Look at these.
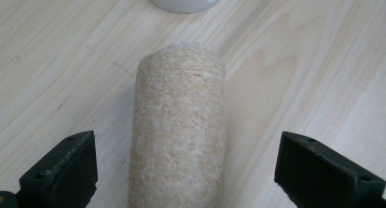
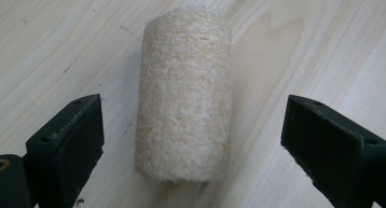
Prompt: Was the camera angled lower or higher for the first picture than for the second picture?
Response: higher

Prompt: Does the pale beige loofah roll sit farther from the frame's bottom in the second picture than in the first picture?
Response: yes

